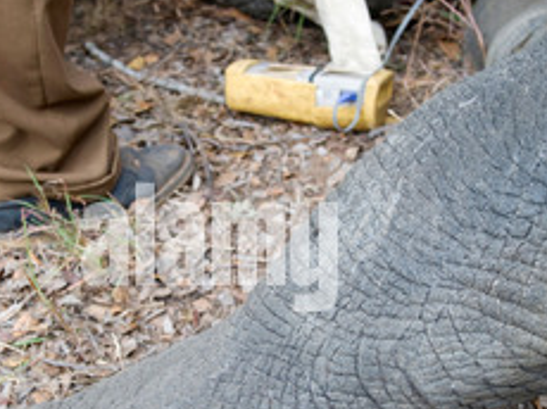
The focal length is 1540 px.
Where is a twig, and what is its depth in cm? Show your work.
Position in the image: (153, 79)
Edges: (86, 51), (219, 103)
Apparent size = √((219 − 86)² + (103 − 51)²) = 143 px
Physical size ≈ 20.2 cm
Distance = focal length × physical size / apparent size = 1540 × 20.2 / 143 = 217.5 cm
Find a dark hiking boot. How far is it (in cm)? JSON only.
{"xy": [127, 189], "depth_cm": 193.5}
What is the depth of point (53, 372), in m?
1.731
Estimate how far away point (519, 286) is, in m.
1.434
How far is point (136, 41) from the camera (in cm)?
228.5
